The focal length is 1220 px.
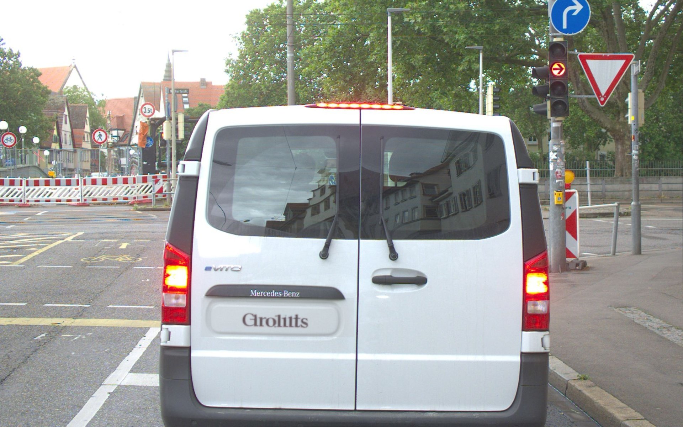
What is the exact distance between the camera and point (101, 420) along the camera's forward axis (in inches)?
303

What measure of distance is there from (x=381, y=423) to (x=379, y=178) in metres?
1.09

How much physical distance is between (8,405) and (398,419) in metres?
3.62

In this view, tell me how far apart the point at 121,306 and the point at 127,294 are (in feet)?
3.64

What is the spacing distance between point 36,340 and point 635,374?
17.2ft

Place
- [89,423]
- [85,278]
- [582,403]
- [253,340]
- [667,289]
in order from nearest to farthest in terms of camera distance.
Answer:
[253,340], [89,423], [582,403], [667,289], [85,278]

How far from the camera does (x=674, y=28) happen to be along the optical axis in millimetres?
46537

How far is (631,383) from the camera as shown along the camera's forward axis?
8678 mm

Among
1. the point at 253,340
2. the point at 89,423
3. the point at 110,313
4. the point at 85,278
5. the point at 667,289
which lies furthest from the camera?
the point at 85,278

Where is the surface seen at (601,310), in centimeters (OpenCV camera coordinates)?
(286, 110, 1331)

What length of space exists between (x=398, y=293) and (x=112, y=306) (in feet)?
27.8

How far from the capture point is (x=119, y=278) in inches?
645

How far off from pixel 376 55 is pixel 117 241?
87.5ft

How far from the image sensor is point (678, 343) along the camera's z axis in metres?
10.8

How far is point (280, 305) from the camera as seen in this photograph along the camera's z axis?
213 inches

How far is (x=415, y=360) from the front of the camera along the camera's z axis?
5478 millimetres

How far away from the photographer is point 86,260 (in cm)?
1905

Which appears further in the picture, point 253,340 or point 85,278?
point 85,278

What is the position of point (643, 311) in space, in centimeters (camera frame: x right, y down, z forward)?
(332, 111, 1330)

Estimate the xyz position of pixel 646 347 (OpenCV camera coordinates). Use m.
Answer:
(2.65, 1.18, 10.52)

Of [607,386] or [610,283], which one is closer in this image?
[607,386]

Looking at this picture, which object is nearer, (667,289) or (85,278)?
(667,289)

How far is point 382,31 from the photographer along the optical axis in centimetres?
4452
